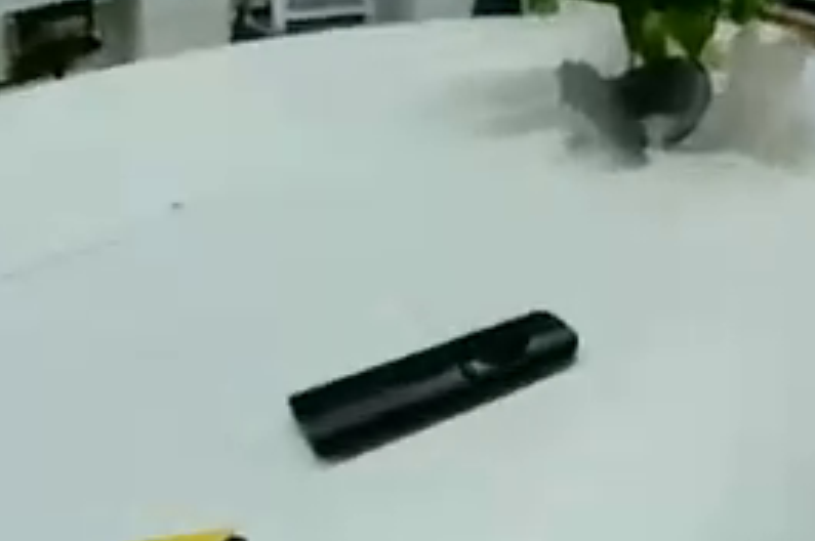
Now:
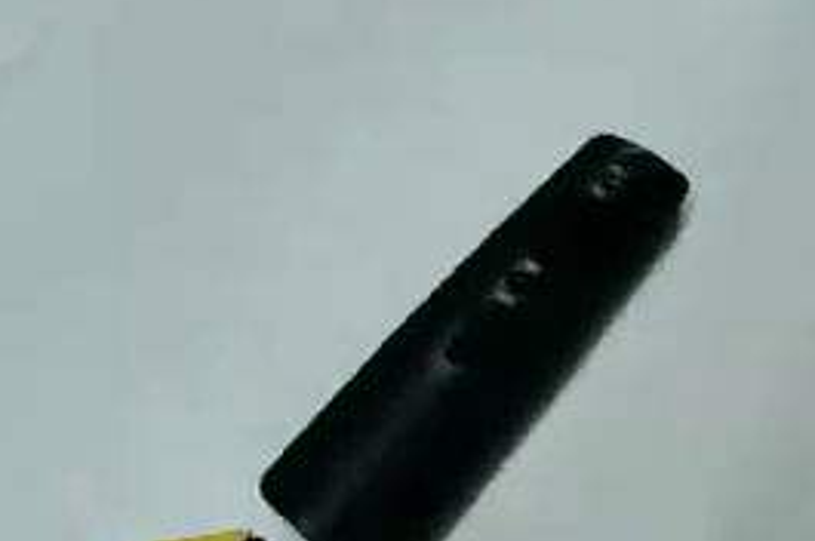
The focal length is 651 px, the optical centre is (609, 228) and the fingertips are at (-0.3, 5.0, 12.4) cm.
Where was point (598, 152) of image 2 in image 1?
[538, 318]
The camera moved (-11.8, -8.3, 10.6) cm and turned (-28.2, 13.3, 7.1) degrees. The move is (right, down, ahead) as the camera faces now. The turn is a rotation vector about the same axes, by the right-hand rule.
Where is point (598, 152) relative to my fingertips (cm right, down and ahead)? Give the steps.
Match in image 1: (538, 318)
Lens distortion: small
Corrected for the turn = (538, 318) rotated by (28.2, -13.3, -7.1) degrees = (359, 2)
Parallax in x = 359 - 598 = -239 px
Pixels from centre = 359 - 609 = -250 px
Depth = (focal length × move right - pixels from centre × move ahead) / parallax = (651 × (-11.8) - (-250) × 10.6) / (-239) = (-7681.8 - (-2650)) / (-239) = -5031.8 / (-239) = 21.1 cm
Right of the camera = (x - centre x) × depth / focal length = (598 - 609) × 21.1 / 651 = -0.4 cm
Down from the camera = (y - centre y) × depth / focal length = (152 - 228) × 21.1 / 651 = -2.5 cm
From the fingertips = (right, down, depth) - fingertips = (-0.4, -2.5, 21.1) - (-0.3, 5.0, 12.4) = (-0.1, -7.5, 8.7) cm
Would closing now pinch that exact spot? no
